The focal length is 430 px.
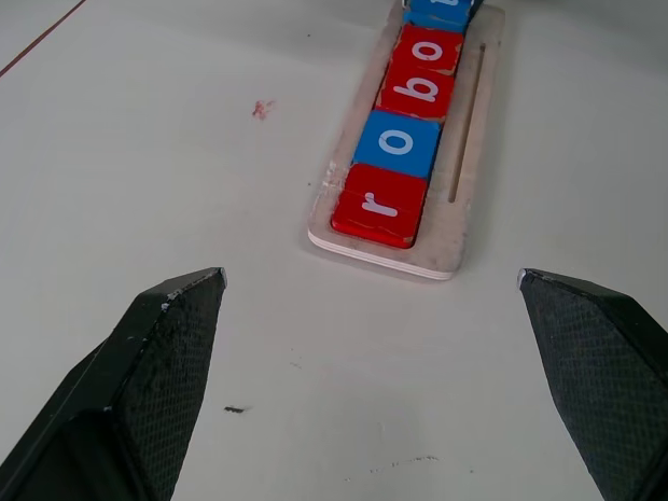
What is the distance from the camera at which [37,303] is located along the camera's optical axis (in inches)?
5.83

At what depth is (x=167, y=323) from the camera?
0.07 m

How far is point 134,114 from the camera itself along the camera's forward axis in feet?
0.63

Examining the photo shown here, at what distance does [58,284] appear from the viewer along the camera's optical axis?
15.2 centimetres

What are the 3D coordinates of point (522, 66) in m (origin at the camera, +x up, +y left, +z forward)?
(0.094, -0.095, 0.214)

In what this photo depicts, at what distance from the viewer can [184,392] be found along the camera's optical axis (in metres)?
0.08

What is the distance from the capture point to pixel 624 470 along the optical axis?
0.220ft

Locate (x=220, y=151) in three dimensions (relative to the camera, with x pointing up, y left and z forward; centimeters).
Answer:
(4.3, 4.9, 18.4)

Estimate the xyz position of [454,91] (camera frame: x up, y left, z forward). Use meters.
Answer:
(0.074, -0.056, 0.196)

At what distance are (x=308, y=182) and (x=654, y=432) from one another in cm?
14.1

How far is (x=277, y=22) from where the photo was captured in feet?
0.73

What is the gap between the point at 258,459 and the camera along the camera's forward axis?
0.13 metres

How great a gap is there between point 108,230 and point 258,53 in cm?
11.5

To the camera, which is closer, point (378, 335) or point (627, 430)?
point (627, 430)

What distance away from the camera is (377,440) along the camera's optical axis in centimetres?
13.3

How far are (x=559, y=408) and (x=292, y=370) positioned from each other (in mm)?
82

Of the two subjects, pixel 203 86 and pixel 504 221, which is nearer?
pixel 504 221

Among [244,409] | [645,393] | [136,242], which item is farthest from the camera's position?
[136,242]

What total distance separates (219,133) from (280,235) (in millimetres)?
60

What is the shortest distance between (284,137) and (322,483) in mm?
137

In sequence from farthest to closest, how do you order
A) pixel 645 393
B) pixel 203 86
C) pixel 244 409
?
pixel 203 86, pixel 244 409, pixel 645 393

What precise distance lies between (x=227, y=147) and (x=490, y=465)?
0.16 meters
